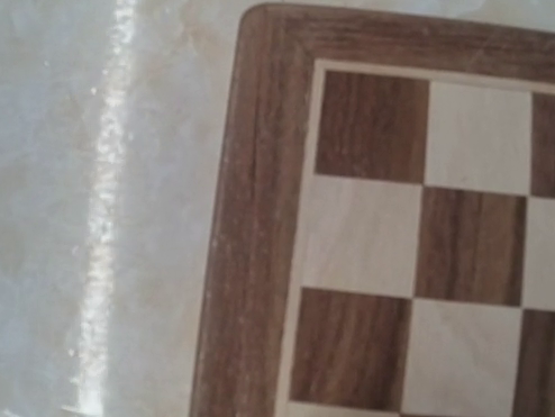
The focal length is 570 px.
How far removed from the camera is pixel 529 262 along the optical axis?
0.486 ft

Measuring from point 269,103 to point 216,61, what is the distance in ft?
0.132

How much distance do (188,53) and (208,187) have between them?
1.88 inches

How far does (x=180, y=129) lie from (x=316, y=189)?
5.7cm

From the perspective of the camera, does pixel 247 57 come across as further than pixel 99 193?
No

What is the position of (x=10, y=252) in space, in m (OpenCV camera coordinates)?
(-0.091, 0.015, 0.184)

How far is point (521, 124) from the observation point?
6.08 inches

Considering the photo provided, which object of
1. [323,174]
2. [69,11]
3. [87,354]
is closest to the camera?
[323,174]

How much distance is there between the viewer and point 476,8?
0.617 ft

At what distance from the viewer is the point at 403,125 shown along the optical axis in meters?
0.157

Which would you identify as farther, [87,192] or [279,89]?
[87,192]

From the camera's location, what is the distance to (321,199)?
0.155 m

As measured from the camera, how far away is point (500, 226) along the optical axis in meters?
0.150

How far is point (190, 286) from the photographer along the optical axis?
179 mm

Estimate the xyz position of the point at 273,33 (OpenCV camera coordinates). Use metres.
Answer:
(-0.001, -0.051, 0.164)

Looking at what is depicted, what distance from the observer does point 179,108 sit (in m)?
0.188

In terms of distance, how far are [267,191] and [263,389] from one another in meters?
0.053

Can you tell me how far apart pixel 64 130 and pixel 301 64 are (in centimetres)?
8.6

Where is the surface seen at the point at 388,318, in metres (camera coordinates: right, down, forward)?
(0.029, 0.029, 0.149)

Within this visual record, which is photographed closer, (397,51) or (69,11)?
(397,51)

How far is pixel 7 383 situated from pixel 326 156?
129 millimetres

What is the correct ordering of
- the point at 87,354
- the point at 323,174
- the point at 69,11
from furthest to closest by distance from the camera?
1. the point at 69,11
2. the point at 87,354
3. the point at 323,174

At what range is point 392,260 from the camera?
0.497 ft
